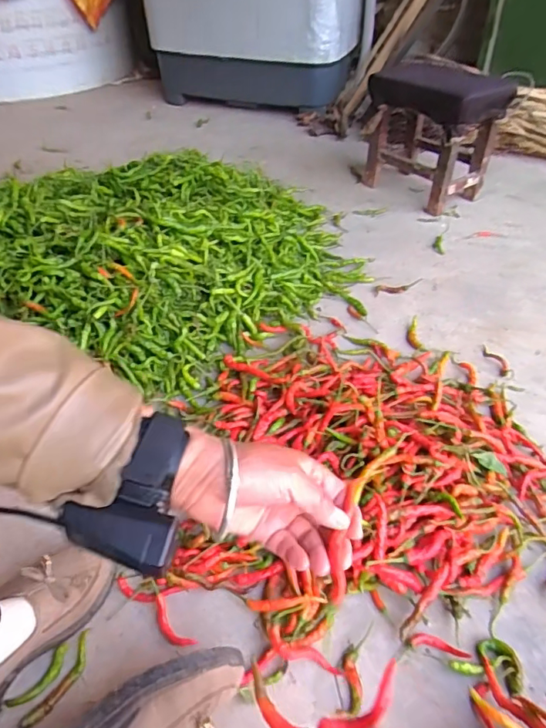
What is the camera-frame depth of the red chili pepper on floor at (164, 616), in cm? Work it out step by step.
Edge pixels: (166, 589), (180, 647)
Physical span across the line of sight: about 6.3 cm
Span in the image = sqrt((180 - 166)^2 + (647 - 589)^2) = 60 px
Focal length: about 510 px
Distance from the camera = focal length * physical span / span in the image = 510 * 6.3 / 60 = 53.5 cm
